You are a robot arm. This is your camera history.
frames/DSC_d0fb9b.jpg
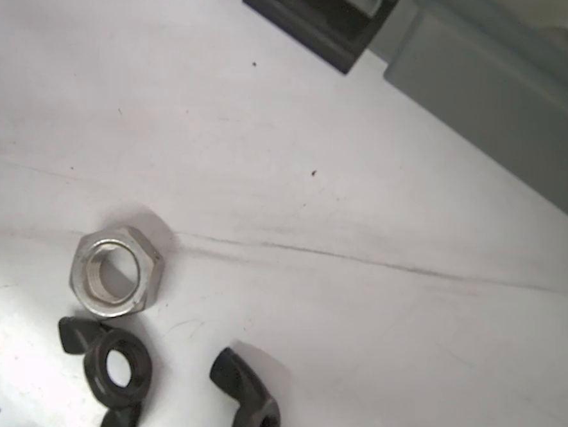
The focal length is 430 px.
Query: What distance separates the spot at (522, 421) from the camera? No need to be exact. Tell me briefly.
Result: Roughly 13 centimeters from the viewpoint.
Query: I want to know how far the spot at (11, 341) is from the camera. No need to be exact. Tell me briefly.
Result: 12 centimeters.
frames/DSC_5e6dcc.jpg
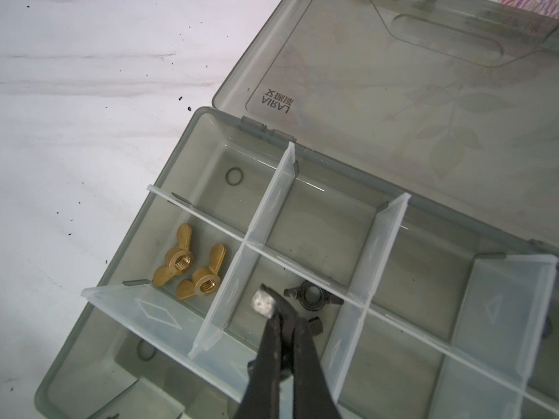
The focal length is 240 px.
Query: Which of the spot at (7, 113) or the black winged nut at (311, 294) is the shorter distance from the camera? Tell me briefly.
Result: Looks like the black winged nut at (311, 294).
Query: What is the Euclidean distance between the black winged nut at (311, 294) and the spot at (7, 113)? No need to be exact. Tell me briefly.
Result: About 35 centimeters apart.
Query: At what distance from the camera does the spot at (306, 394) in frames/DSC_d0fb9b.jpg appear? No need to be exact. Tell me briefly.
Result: It's about 13 centimeters away.
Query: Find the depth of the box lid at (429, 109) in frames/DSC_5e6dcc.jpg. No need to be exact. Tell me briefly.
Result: The box lid at (429, 109) in frames/DSC_5e6dcc.jpg sits about 19 centimeters away.
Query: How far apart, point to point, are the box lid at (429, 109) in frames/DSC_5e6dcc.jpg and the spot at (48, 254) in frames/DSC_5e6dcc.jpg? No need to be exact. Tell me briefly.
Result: It's about 35 centimeters.
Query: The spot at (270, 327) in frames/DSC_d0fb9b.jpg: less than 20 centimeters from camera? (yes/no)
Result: yes
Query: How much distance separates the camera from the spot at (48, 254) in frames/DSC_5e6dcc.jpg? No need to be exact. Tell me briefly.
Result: Maybe 21 centimeters.
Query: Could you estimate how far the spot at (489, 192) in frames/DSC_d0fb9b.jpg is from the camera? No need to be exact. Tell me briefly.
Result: Close to 13 centimeters.
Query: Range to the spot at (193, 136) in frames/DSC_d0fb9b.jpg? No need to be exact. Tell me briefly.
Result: Roughly 13 centimeters from the viewpoint.
